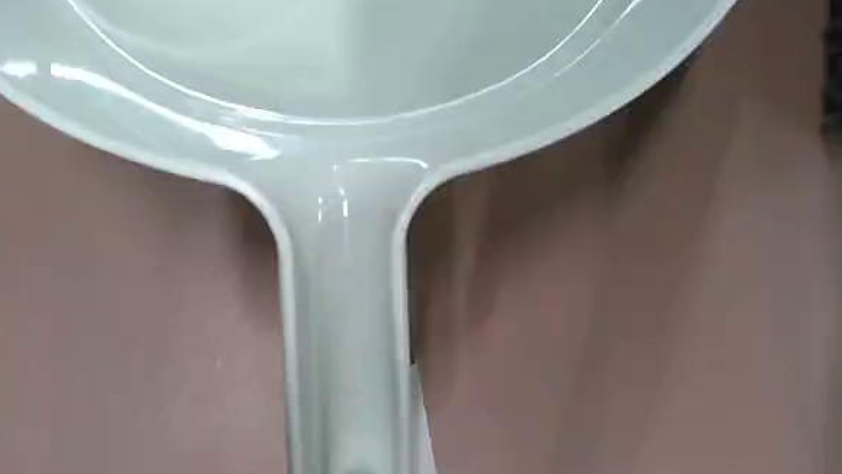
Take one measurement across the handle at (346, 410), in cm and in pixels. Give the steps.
Actual size: about 2.8 cm
Edge pixels: (288, 410), (407, 410)
Size in pixels = 407 - 288 = 119 px
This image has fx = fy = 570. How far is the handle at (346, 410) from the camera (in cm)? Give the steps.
Distance from the camera = focal length * actual size / size in pixels = 570 * 2.8 / 119 = 13.4 cm
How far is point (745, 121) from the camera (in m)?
0.18
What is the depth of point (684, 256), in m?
0.20
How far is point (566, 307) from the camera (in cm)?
20.4
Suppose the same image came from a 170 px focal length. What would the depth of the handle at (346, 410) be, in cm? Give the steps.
Distance from the camera = focal length * actual size / size in pixels = 170 * 2.8 / 119 = 4.0 cm
